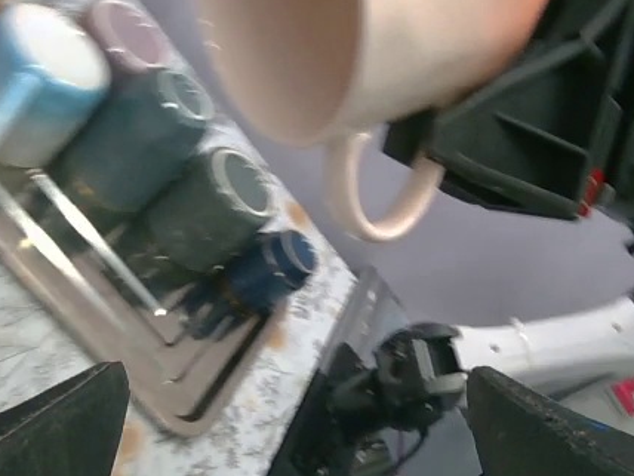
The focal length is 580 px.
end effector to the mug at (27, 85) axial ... 273 millimeters
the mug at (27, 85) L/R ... left
